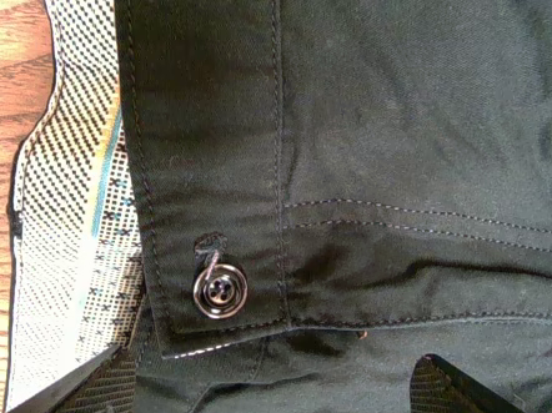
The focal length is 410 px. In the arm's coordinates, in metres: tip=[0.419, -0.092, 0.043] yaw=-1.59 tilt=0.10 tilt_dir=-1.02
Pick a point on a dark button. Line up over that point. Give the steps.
Dark button: at (217, 293)
Going straight down, the gripper lands at: (261, 270)
Error right in the image ≈ -0.015 m
Error up in the image ≈ -0.006 m
Image right, in the arm's axes = (cos(yaw), sin(yaw)) = (cos(-1.59), sin(-1.59)) = (-0.019, -1.000)
Image up, in the arm's axes = (-sin(yaw), cos(yaw)) = (1.000, -0.019)
Move = error right · image right + error up · image up = -0.015 · (-0.019, -1.000) + (-0.006) · (1.000, -0.019) = (-0.006, 0.015) m
New position = tip + move = (0.419, -0.092) + (-0.006, 0.015) = (0.413, -0.077) m
Distance to move = √((-0.006)² + 0.015²) = 0.016 m
Lined up before the move (within 0.02 m)? 0.016 < 0.02, so yes
